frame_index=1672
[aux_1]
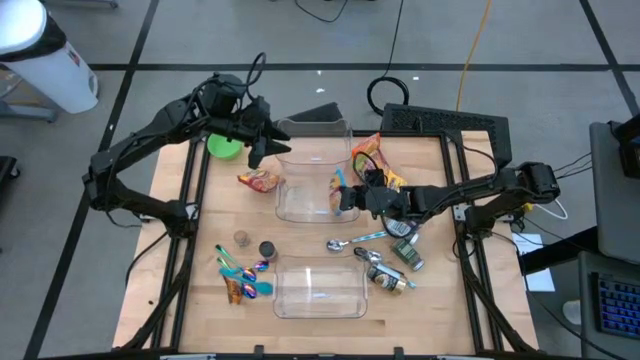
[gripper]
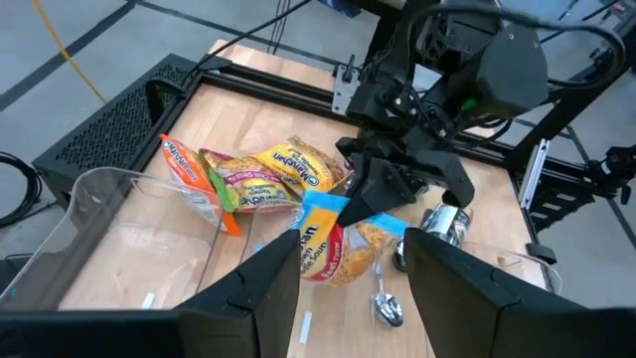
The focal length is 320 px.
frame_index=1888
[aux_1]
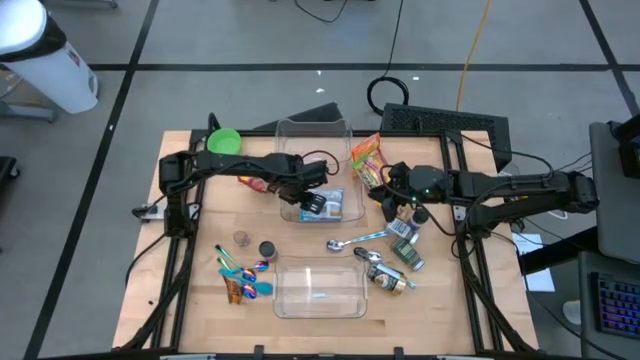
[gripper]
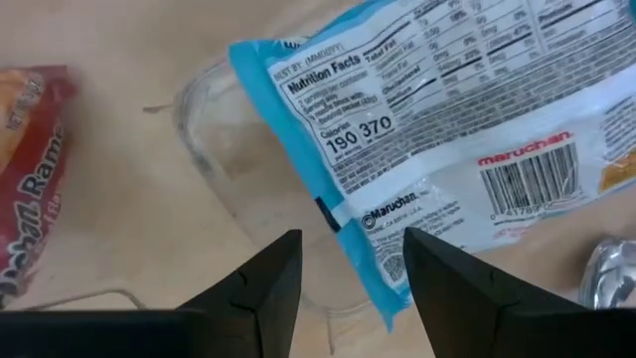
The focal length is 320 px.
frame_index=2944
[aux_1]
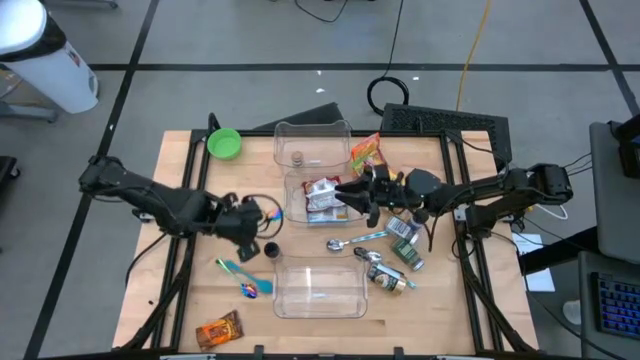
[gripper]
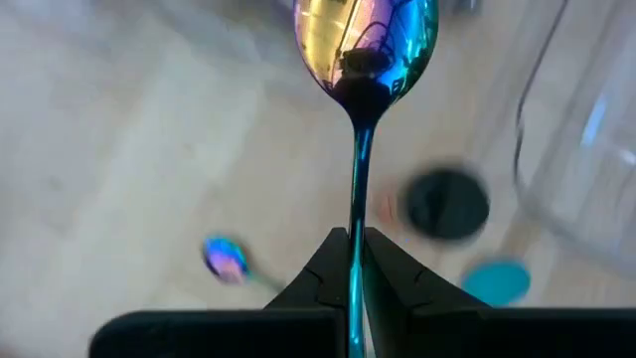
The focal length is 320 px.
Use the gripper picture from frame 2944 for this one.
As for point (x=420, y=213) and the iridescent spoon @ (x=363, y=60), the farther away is point (x=420, y=213).
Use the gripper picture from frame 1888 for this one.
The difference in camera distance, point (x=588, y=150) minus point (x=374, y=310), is -6.3 cm.
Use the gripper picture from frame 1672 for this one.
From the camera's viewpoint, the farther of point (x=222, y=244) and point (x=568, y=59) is point (x=568, y=59).
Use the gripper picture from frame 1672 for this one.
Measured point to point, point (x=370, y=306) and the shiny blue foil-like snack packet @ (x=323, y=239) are 20.0 cm apart.
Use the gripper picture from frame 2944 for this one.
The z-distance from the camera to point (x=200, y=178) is 27.2 cm.
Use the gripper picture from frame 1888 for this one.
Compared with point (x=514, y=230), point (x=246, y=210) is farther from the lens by 2.8 cm.
